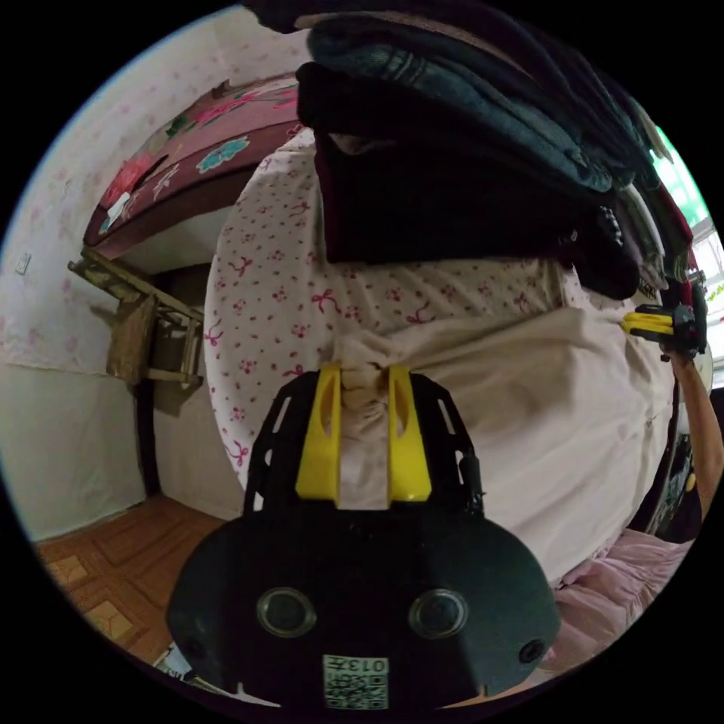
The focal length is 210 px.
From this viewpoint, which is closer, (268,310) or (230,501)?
(268,310)

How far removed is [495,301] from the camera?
228mm

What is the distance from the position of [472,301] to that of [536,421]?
0.170 metres

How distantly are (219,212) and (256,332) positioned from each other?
0.786 m

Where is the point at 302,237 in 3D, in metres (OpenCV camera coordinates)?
(-0.078, -0.167, 0.234)

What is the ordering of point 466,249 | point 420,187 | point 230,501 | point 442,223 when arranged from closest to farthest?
point 420,187
point 442,223
point 466,249
point 230,501

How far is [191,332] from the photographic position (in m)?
1.012

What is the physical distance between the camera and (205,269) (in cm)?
113.4

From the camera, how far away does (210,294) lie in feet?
0.757

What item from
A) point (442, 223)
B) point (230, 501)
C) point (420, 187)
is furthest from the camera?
point (230, 501)

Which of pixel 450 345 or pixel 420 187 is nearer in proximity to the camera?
pixel 420 187

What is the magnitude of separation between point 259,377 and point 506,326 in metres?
0.300

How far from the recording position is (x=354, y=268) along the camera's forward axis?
0.229 metres

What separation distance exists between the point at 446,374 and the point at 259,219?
1.078 feet

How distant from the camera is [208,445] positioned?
1.069 metres

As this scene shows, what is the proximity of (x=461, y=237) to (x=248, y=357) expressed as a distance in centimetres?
27.5

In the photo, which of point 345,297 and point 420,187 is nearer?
point 420,187

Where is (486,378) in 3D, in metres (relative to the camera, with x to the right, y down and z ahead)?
(0.138, 0.011, 0.215)

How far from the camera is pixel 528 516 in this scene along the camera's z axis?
0.198m

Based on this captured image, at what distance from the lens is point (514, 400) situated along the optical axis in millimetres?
214

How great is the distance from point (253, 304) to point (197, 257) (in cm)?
116.8

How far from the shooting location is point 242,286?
231 mm

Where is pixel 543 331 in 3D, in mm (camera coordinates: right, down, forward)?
(243, -50, 223)
